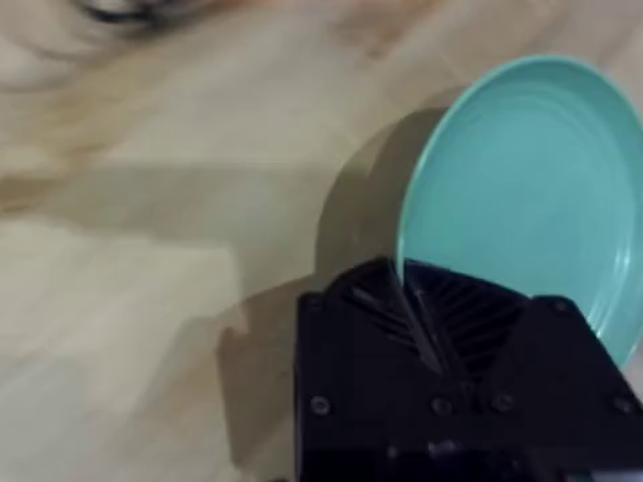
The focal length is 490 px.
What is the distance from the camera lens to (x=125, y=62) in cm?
20.9

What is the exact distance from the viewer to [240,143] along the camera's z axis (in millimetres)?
223

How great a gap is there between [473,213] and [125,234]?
0.150m

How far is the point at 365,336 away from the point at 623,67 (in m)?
0.276

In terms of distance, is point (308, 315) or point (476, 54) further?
point (476, 54)

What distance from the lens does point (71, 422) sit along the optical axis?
0.187 metres

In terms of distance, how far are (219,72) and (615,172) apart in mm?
189

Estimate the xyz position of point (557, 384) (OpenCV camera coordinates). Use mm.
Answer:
(60, 37, 129)

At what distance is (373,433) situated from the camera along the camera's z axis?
0.352ft

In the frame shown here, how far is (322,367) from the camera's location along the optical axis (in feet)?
0.434

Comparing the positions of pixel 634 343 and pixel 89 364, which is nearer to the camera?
pixel 89 364

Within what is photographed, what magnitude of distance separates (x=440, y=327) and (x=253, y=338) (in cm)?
9.1

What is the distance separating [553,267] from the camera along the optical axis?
232mm

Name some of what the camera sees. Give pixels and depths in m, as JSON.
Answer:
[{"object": "teal plate", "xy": [537, 188], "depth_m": 0.228}, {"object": "table", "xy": [62, 268], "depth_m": 0.192}]

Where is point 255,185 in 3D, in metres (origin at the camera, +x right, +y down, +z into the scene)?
(-0.031, -0.026, 0.224)

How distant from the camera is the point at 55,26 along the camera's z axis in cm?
20.0

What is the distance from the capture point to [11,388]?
0.181m

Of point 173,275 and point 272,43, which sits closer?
point 173,275
